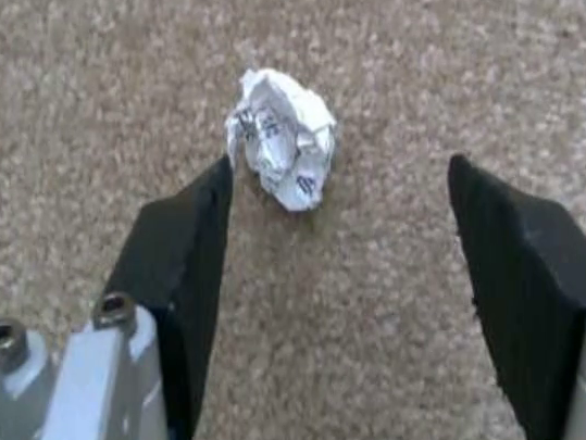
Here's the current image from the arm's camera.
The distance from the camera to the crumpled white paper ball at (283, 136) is 14.8 centimeters.
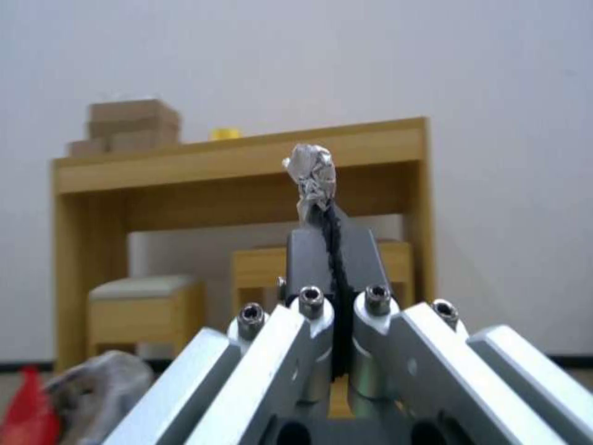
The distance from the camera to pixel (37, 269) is 158.9 centimeters.
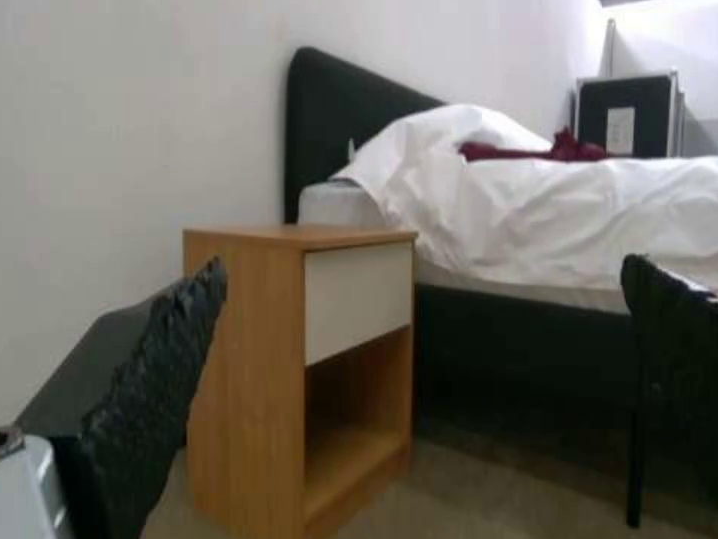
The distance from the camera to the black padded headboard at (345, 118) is 160.4 centimeters.
